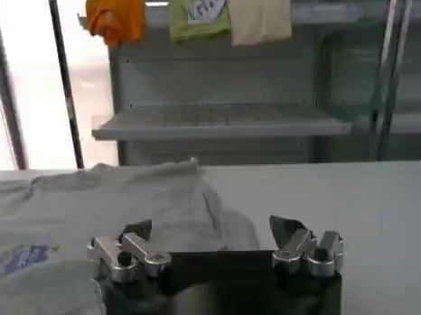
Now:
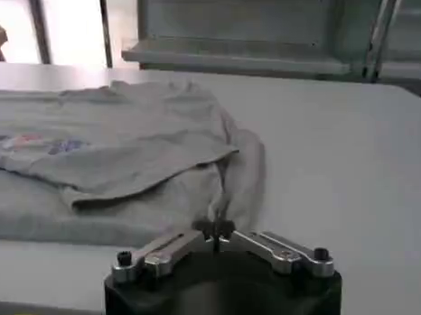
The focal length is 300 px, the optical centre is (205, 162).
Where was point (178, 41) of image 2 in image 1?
[157, 110]
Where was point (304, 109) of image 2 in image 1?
[351, 234]
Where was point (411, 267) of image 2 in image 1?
out of view
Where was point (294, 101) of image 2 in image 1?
[329, 214]
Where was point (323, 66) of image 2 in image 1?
[323, 127]
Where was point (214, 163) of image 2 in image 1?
out of view
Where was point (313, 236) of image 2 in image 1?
out of view
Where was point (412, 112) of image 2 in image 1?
out of view
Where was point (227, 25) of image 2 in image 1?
[209, 90]
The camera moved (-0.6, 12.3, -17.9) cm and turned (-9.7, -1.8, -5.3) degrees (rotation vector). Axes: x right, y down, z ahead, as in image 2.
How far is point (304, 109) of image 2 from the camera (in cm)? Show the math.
Match in image 1: (351, 234)
Lens distortion: small
Without the rotation = (351, 234) rotated by (9.7, 1.8, 5.3) degrees = (353, 196)
Shift in y = 196 - 109 = 87 px
Pixels from centre = 196 - 162 = 34 px
Depth = (focal length · move down - pixels from centre · move ahead) / shift = (300 · 12.3 - 34 · (-17.9)) / 87 = (3690 - (-608.6)) / 87 = 4298.6 / 87 = 49.4 cm
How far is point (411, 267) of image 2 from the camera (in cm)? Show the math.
Match in image 1: out of view, so can't triangulate
Depth ≈ 20.8 cm
